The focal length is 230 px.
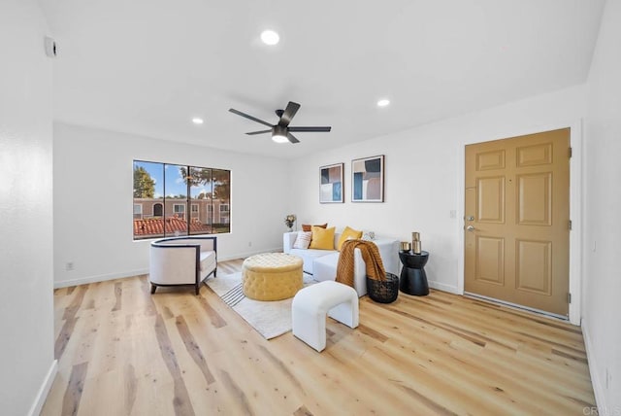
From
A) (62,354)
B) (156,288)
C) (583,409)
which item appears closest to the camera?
(583,409)

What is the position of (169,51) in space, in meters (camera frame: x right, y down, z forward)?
(-1.14, -1.27, 1.88)

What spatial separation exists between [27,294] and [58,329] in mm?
1549

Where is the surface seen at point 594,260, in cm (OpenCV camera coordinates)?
(219, 40, 180)

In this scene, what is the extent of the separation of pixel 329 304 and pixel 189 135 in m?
3.71

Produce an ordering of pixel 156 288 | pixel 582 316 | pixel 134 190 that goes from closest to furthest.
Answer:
pixel 582 316, pixel 156 288, pixel 134 190

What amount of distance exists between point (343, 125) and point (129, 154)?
369 centimetres

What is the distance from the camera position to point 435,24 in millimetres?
1601

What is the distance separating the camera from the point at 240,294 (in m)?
3.22

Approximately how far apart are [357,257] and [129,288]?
343cm

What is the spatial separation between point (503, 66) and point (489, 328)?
98.1 inches

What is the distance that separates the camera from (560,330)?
2301 mm

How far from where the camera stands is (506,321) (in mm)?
2502

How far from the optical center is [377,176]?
416 centimetres

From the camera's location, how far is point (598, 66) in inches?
69.2

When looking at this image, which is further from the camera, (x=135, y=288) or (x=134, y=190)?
(x=134, y=190)

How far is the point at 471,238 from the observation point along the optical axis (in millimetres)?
3139

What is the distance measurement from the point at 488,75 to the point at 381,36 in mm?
1265

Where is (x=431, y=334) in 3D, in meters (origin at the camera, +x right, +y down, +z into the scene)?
(1.16, 1.22, 2.25)

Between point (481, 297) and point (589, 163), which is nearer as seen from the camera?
point (589, 163)

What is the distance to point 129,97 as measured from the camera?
8.81ft

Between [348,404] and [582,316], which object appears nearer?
[348,404]

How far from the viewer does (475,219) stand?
3.09 meters
